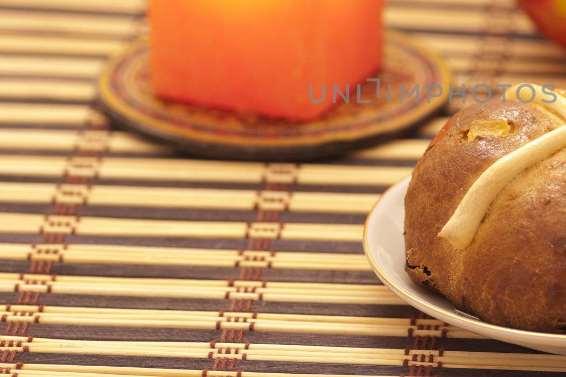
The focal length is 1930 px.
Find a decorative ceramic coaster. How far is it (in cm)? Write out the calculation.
Position in the image: (274, 132)
Opposite edges: (111, 116), (447, 98)
Size in the image = √((447 − 111)² + (116 − 98)²) = 336 px
Real size ≈ 9.8 cm
Distance = focal length × real size ÷ size in the image = 1930 × 9.8 ÷ 336 = 56.3 cm
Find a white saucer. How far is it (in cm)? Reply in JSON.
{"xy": [435, 305], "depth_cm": 44.5}
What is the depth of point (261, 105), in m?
0.56
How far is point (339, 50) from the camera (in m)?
0.56
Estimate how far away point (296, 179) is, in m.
0.54
